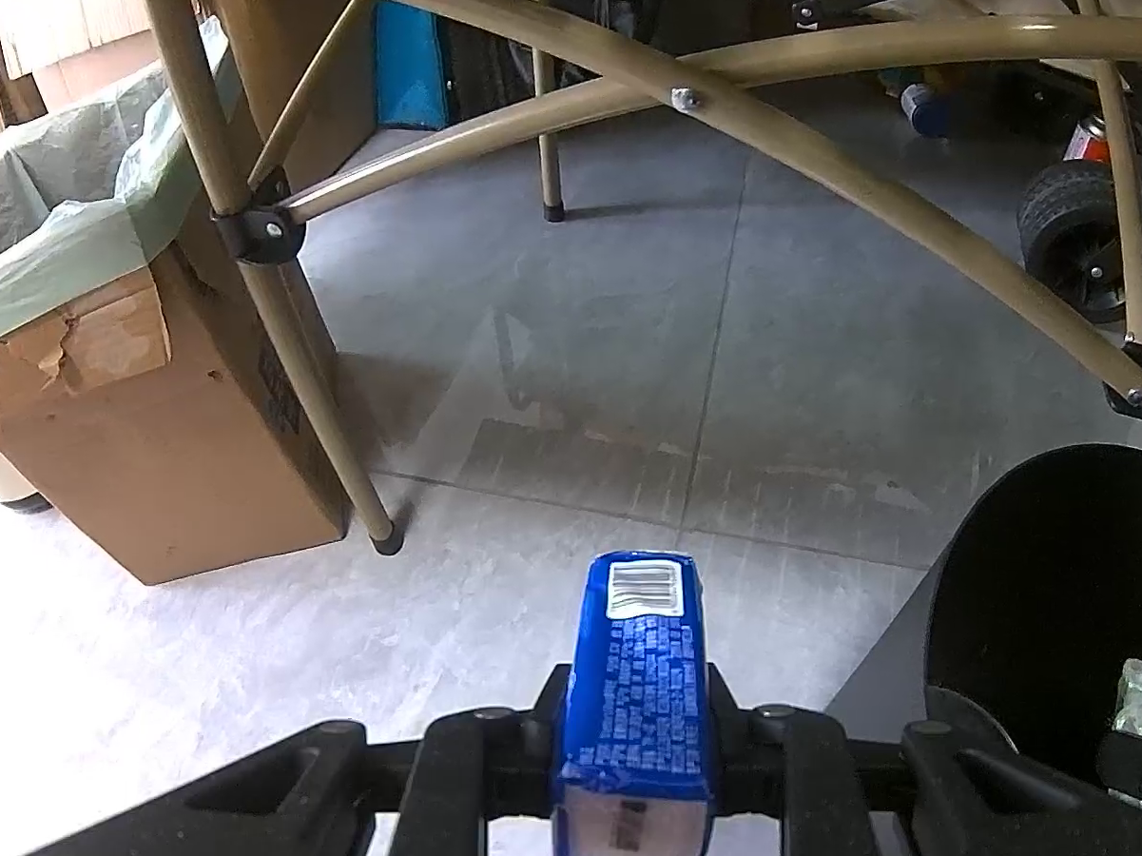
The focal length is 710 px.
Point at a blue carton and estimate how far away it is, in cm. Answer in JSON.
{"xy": [632, 744], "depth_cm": 10.0}
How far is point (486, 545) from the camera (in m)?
0.541
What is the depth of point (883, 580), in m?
0.527
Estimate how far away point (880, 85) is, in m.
0.963
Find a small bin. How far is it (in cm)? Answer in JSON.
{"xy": [1093, 559], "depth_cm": 30.6}
